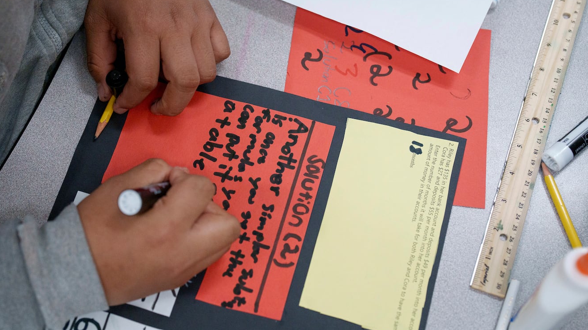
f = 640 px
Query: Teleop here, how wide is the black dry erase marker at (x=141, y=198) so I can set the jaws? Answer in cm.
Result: 1.9 cm.
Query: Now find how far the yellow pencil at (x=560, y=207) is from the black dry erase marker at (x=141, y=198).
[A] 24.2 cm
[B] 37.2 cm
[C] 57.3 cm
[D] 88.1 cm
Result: [B] 37.2 cm
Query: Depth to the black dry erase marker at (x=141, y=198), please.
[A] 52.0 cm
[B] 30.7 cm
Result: [A] 52.0 cm
